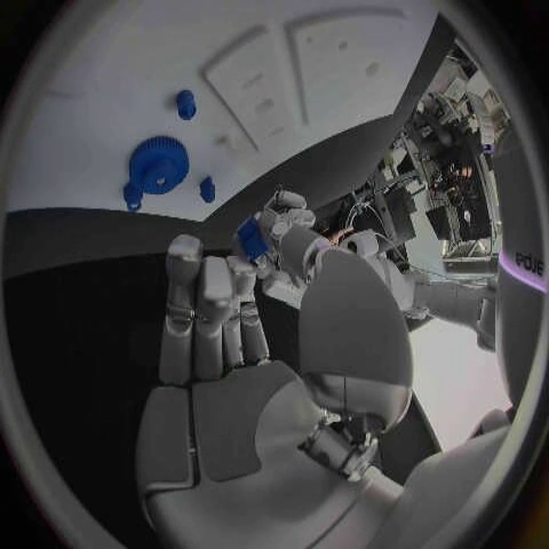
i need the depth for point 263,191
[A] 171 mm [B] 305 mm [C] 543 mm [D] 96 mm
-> [B]
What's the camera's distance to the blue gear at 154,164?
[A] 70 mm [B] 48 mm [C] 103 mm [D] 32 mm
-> [C]
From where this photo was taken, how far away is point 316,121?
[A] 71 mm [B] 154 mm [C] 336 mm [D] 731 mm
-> [B]
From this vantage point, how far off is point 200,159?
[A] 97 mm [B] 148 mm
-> [B]
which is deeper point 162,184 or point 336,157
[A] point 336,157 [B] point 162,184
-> [A]
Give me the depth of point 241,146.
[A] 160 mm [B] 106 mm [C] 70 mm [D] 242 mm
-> [A]
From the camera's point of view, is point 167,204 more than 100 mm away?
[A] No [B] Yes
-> [B]
